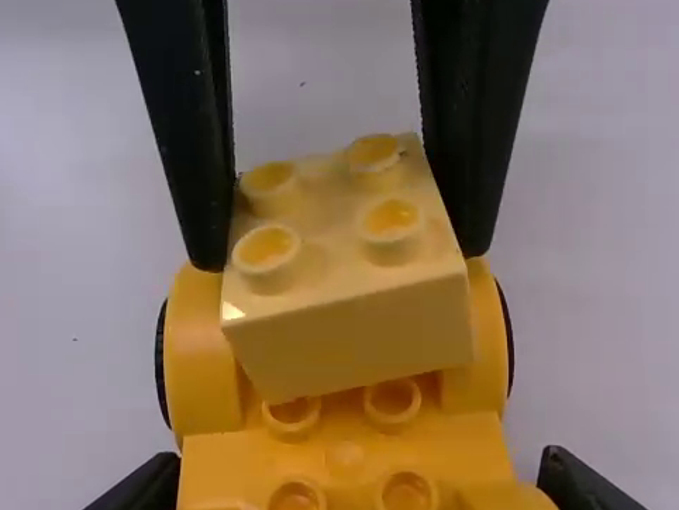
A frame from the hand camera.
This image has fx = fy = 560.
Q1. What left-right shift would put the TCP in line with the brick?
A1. left by 0.2 cm

